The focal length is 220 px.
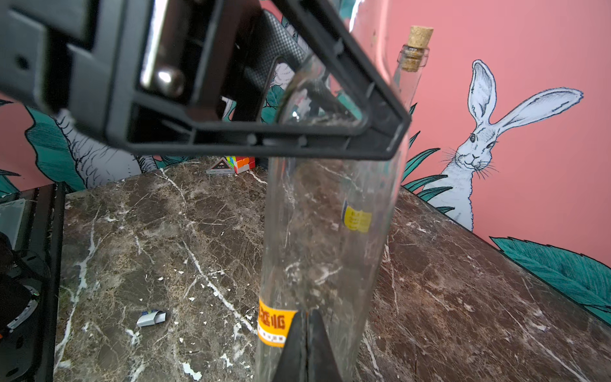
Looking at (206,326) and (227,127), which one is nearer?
(227,127)

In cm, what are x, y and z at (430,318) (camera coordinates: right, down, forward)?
(20.1, 19.1, 34.7)

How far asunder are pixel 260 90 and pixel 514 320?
19.80 inches

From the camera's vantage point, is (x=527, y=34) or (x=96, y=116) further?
(x=527, y=34)

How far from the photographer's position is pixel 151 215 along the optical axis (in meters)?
0.46

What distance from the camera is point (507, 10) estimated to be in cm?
37.6

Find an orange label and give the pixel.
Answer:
(275, 324)

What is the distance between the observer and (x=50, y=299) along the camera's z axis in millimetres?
321

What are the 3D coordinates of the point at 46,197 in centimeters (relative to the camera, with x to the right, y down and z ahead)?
(-56.2, 1.3, 46.9)

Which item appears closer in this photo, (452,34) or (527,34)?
(527,34)

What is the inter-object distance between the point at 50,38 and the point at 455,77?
58.3 centimetres

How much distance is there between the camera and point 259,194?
52.9 cm

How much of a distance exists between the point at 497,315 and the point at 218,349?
1.455ft

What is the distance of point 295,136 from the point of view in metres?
0.07

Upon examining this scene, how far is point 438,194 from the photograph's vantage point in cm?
56.0

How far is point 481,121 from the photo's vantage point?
44.7 cm

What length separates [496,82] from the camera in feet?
1.35

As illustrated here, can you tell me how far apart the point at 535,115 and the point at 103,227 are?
0.82 m
